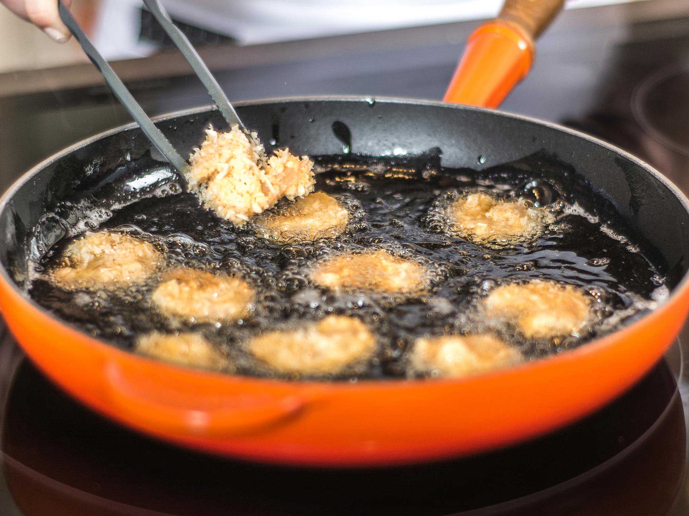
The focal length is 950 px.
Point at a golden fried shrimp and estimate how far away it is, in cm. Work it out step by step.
Location: (245, 175)
Edge pixels: (189, 170), (313, 183)
Size in the image = √((313 - 189)² + (183 - 170)²) = 125 px
True size ≈ 6.2 cm
Distance from the camera = focal length · true size / size in the image = 950 · 6.2 / 125 = 47.1 cm
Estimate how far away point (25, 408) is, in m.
0.377
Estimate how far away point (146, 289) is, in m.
0.416
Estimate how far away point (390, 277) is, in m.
0.425
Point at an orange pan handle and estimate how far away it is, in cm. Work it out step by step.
Location: (192, 402)
Edge pixels: (105, 389), (294, 415)
Size in the image = √((294 - 105)² + (415 - 389)²) = 191 px
True size ≈ 6.0 cm
Distance from the camera = focal length · true size / size in the image = 950 · 6.0 / 191 = 29.8 cm
